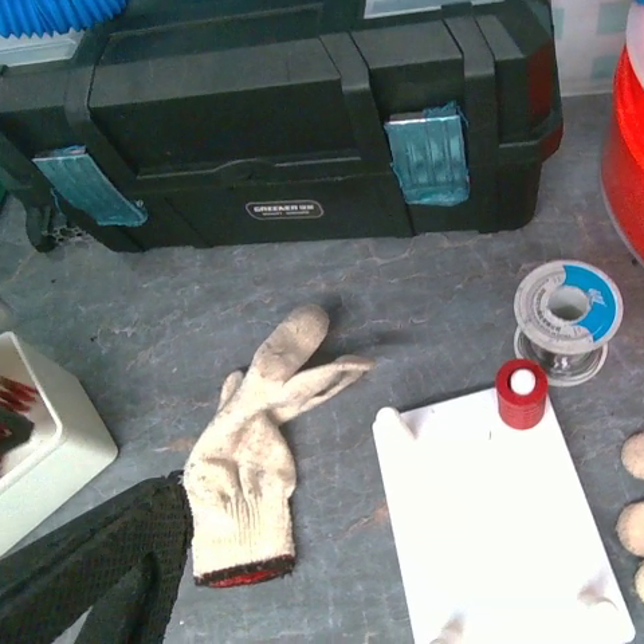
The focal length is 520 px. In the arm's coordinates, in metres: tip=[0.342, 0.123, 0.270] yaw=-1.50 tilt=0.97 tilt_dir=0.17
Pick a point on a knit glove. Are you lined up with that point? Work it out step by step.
Knit glove: at (239, 470)
Where the gripper would land, going straight down: (468, 568)
Offset right in the image ≈ -0.149 m
Offset up in the image ≈ 0.060 m
Image right, in the arm's axes = (cos(yaw), sin(yaw)) = (cos(-1.50), sin(-1.50)) = (0.071, -0.997)
Image up, in the arm's axes = (-sin(yaw), cos(yaw)) = (0.997, 0.071)
Move = offset right × image right + offset up × image up = -0.149 × (0.071, -0.997) + 0.060 × (0.997, 0.071) = (0.049, 0.153) m
New position = tip + move = (0.342, 0.123) + (0.049, 0.153) = (0.391, 0.276) m
Distance to move = √(0.049² + 0.153²) = 0.161 m
Lined up (within 0.02 m)? 0.161 ≥ 0.02, so no
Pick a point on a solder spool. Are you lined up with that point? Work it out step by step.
Solder spool: at (568, 307)
Where the gripper would land, going straight down: (468, 568)
Offset right in the image ≈ 0.071 m
Offset up in the image ≈ 0.143 m
Image right, in the arm's axes = (cos(yaw), sin(yaw)) = (cos(-1.50), sin(-1.50)) = (0.071, -0.997)
Image up, in the arm's axes = (-sin(yaw), cos(yaw)) = (0.997, 0.071)
Move = offset right × image right + offset up × image up = 0.071 × (0.071, -0.997) + 0.143 × (0.997, 0.071) = (0.148, -0.061) m
New position = tip + move = (0.342, 0.123) + (0.148, -0.061) = (0.490, 0.062) m
Distance to move = √(0.148² + (-0.061)²) = 0.160 m
Lined up (within 0.02 m)? 0.160 ≥ 0.02, so no
